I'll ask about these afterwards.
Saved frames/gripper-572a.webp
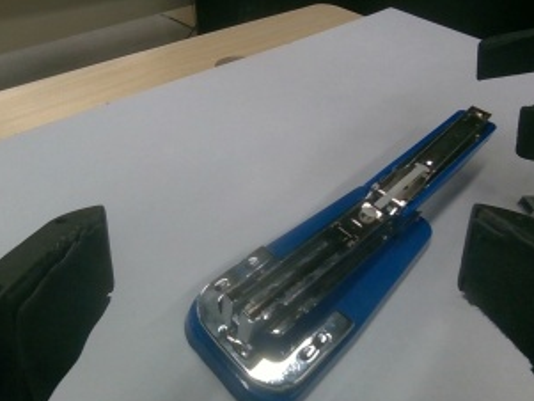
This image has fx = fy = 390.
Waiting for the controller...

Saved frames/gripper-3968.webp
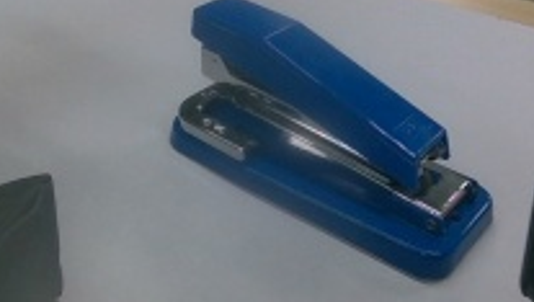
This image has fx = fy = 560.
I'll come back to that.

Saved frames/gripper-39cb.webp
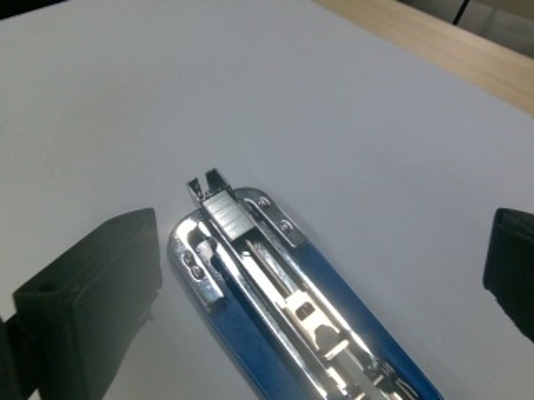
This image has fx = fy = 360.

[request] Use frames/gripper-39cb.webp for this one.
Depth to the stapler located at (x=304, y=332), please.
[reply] About 4.8 in
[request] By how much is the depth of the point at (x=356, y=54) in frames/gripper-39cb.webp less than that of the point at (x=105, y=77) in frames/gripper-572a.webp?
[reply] 2.5 in
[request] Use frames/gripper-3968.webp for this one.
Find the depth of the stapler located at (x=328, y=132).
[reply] About 8.2 in
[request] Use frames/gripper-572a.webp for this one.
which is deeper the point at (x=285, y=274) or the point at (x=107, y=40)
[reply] The point at (x=107, y=40)
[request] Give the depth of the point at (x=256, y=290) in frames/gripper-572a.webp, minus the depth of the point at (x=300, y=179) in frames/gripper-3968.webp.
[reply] -2.8 in
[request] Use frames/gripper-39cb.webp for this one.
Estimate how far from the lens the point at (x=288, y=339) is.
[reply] About 5.0 in
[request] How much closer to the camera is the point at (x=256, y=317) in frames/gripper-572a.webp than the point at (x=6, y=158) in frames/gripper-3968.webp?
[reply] 4.1 in
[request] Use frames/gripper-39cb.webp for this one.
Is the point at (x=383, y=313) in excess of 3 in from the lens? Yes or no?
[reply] Yes
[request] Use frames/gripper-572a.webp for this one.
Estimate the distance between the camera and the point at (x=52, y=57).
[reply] About 49.0 in
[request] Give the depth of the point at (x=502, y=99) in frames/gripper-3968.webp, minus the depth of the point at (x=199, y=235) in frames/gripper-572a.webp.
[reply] 3.3 in
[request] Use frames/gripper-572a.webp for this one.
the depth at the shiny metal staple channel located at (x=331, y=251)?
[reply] About 6.4 in
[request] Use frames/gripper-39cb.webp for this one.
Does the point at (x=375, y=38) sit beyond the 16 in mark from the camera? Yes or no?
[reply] No
